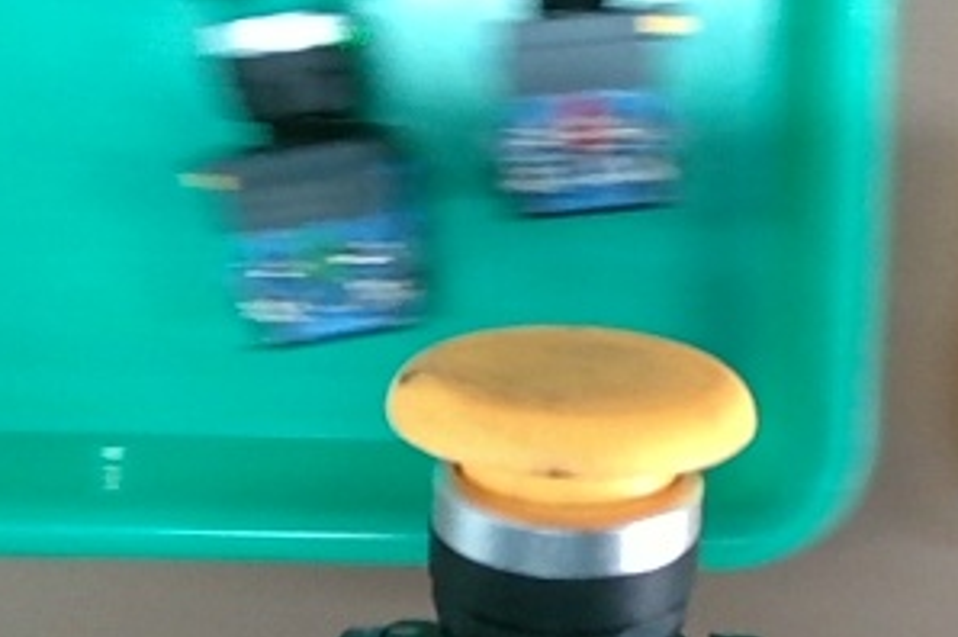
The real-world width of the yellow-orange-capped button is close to four centimetres.
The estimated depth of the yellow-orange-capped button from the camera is thirteen centimetres.
